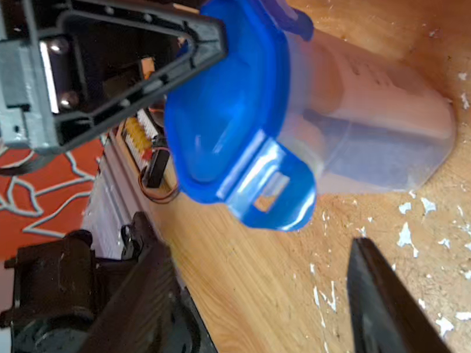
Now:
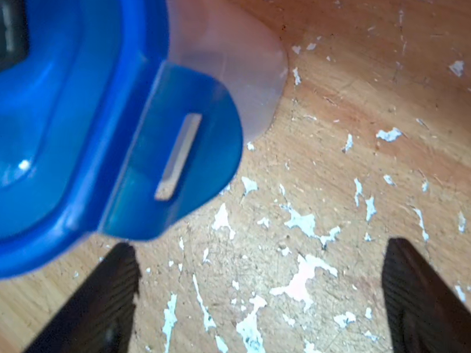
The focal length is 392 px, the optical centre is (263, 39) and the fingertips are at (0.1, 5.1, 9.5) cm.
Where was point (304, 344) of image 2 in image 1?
out of view
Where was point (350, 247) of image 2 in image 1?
out of view
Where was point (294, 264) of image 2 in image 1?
out of view
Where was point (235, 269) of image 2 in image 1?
[420, 288]
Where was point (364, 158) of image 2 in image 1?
out of view
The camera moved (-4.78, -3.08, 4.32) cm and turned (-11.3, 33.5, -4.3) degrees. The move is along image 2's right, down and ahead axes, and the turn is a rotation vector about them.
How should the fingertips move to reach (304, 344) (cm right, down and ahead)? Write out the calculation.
Same point in image 1: out of view, so can't triangulate
Depth ≈ 19.6 cm
Right of the camera ≈ 2.1 cm
Down from the camera ≈ 14.3 cm
From the fingertips = (right, down, depth) - fingertips = (2.1, 14.3, 19.6) - (0.1, 5.1, 9.5) = (2.0, 9.2, 10.1) cm
Between the fingers? no
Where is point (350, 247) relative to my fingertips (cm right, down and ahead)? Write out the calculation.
Same point in image 1: out of view, so can't triangulate
Depth ≈ 19.5 cm
Right of the camera ≈ 4.3 cm
Down from the camera ≈ 9.7 cm
From the fingertips = (right, down, depth) - fingertips = (4.3, 9.7, 19.5) - (0.1, 5.1, 9.5) = (4.2, 4.6, 10.0) cm
Between the fingers? no
